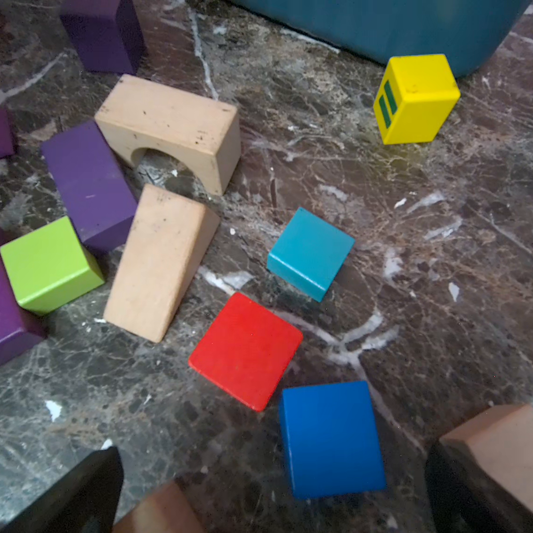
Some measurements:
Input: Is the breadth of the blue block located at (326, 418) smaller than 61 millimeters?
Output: Yes.
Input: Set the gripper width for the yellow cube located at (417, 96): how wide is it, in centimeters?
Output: It's about 4.2 centimeters across.
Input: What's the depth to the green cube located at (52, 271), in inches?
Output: Around 5.2 inches.
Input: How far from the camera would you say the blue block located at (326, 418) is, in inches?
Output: Roughly 4.0 inches from the viewpoint.
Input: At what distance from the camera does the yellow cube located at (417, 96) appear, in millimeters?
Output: About 153 millimeters from the camera.
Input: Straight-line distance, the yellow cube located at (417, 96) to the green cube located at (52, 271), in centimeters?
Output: Roughly 18.3 centimeters.
